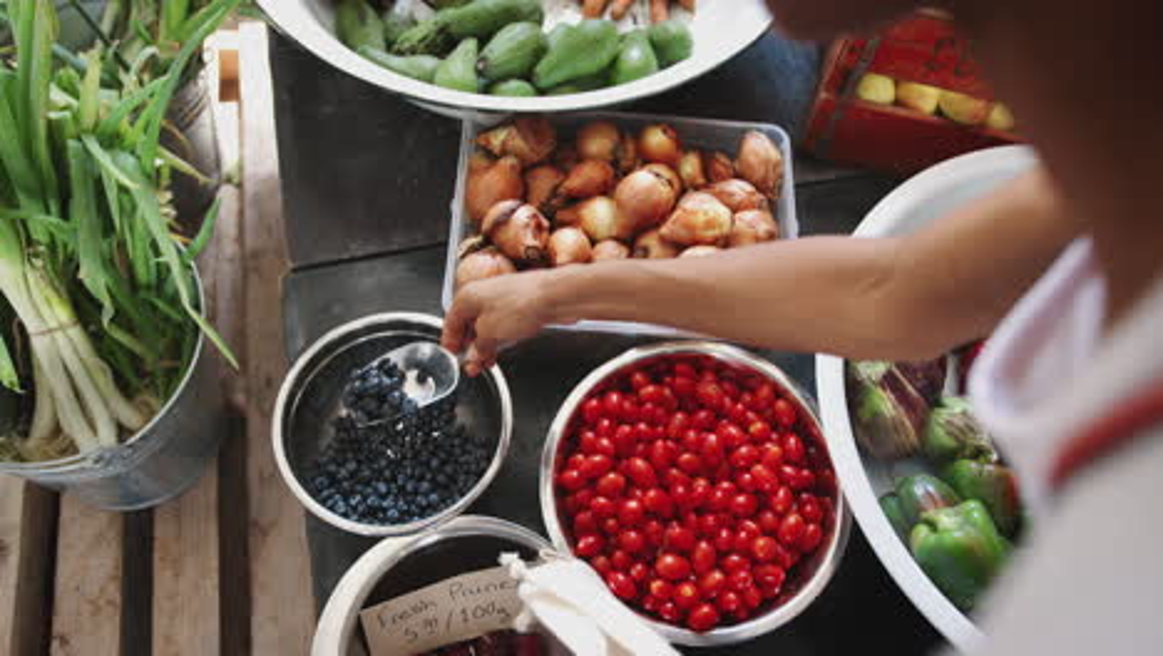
- Which one's further back, the white bowl of cherry tomatoes near (697, 490) or the white plastic tray near (627, 123)? Tell me briefly.
- The white plastic tray is more distant.
- Which one's further back, the green bell pepper near (960, 550) or the metal scoop near (423, 373)? Tell me briefly.
- The metal scoop is more distant.
- Tell me how long the white plastic tray near (627, 123) is, end to end. Tell me briefly.
- 0.39 m end to end.
- The bowl of blueberries near (386, 433) width? Tell me briefly.
- Just about 0.24 m.
- Would the green bell pepper near (960, 550) make it through a 0.12 m-wide passage?
- Yes
- Would the white bowl of cherry tomatoes near (697, 490) make it through a 0.6 m-wide passage?
- Yes
- Does the metal scoop near (423, 373) fit in 0.05 m of space side to side?
- No
